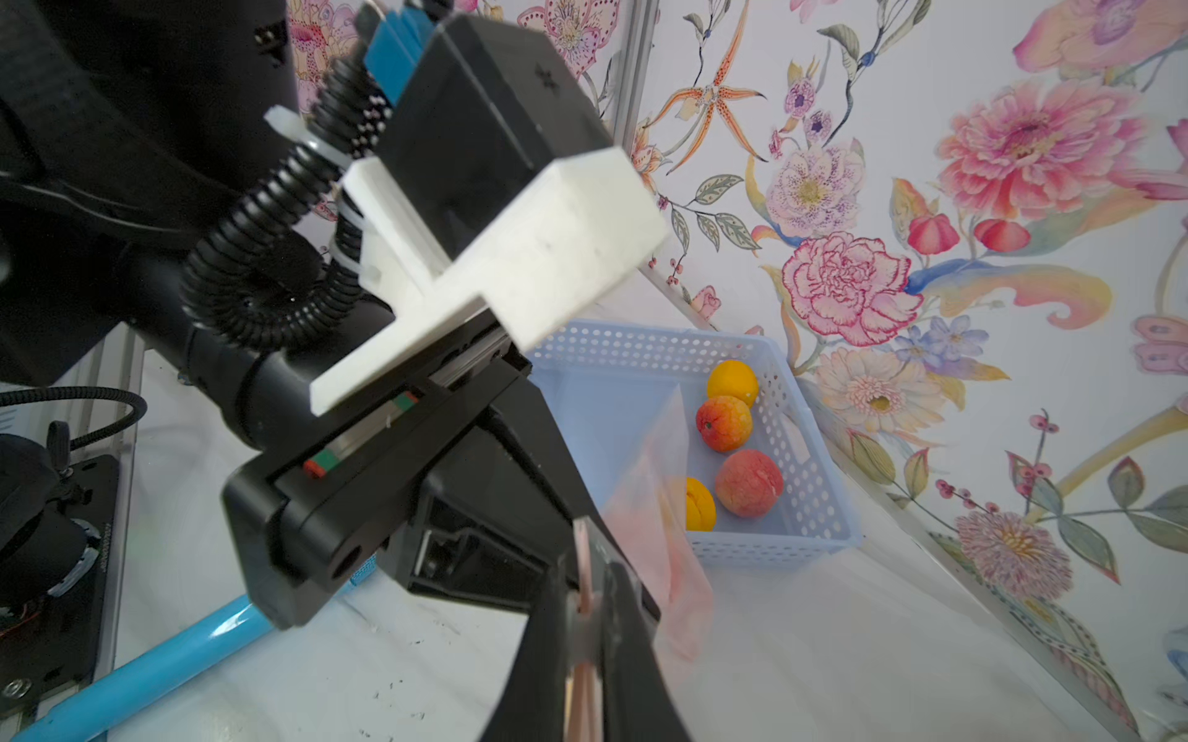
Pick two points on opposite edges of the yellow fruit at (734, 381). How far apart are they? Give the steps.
Physical span ≈ 5.9 cm
Opposite edges: (710, 375), (758, 387)
Span in pixels = sqrt((758 - 710)^2 + (387 - 375)^2) = 49 px
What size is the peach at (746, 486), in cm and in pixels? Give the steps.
Physical span ≈ 6.8 cm
Opposite edges: (730, 511), (767, 456)
Span in pixels = sqrt((767 - 730)^2 + (511 - 456)^2) = 66 px
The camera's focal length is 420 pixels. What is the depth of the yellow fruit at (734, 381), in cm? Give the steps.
Distance = focal length * physical span / span in pixels = 420 * 5.9 / 49 = 50.6 cm
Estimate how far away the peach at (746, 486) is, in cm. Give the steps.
Distance = focal length * physical span / span in pixels = 420 * 6.8 / 66 = 43.3 cm
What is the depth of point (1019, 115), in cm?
35.7
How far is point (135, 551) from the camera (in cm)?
37.2
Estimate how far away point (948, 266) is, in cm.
42.6
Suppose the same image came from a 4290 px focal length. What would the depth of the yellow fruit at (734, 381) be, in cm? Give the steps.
Distance = focal length * physical span / span in pixels = 4290 * 5.9 / 49 = 516.6 cm
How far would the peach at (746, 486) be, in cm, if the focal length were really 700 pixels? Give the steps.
Distance = focal length * physical span / span in pixels = 700 * 6.8 / 66 = 72.1 cm
